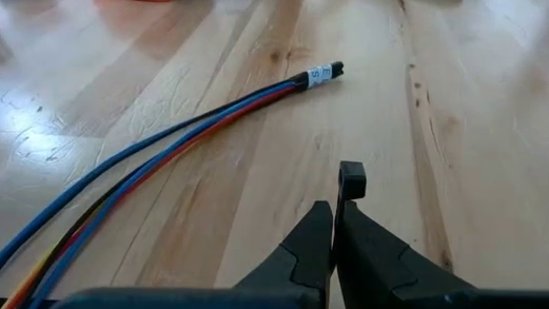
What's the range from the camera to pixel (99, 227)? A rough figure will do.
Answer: 15 cm
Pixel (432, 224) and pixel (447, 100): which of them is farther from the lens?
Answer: Pixel (447, 100)
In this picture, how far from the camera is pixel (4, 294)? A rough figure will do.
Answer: 13 cm
